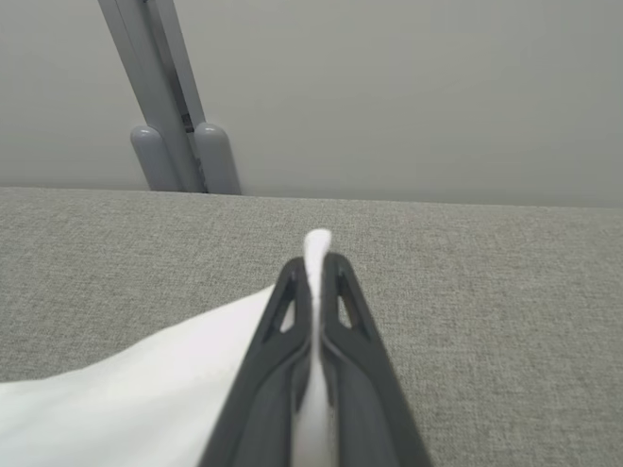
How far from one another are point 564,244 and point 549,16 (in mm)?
264

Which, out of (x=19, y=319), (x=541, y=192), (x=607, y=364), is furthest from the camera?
(x=541, y=192)

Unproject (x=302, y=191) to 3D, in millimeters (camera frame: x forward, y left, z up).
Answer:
(574, 11, 52)

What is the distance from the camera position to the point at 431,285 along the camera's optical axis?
20.0cm

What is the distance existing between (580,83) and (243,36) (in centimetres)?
31.6

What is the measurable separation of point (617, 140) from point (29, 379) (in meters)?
0.512

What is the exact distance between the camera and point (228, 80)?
0.484 meters

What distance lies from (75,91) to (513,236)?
48.4 centimetres

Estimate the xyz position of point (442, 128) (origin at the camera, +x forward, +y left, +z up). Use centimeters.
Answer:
(47.7, -13.4, 10.8)

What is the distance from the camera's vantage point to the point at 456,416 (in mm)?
156

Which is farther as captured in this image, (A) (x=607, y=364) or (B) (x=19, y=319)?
(B) (x=19, y=319)

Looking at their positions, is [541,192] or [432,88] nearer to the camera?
[432,88]

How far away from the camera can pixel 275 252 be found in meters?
0.220

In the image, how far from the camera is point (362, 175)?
54.0 centimetres

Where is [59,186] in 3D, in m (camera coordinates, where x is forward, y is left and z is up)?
(0.623, 0.338, 0.064)

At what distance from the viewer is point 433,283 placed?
201 millimetres

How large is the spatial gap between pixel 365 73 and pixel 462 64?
89 mm

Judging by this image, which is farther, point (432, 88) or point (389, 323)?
point (432, 88)

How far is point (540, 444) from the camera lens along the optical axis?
14.9 cm

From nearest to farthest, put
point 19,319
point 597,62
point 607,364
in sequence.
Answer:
point 607,364 < point 19,319 < point 597,62

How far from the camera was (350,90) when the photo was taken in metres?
0.466

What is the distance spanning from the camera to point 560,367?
6.63 inches

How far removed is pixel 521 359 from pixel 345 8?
13.62 inches
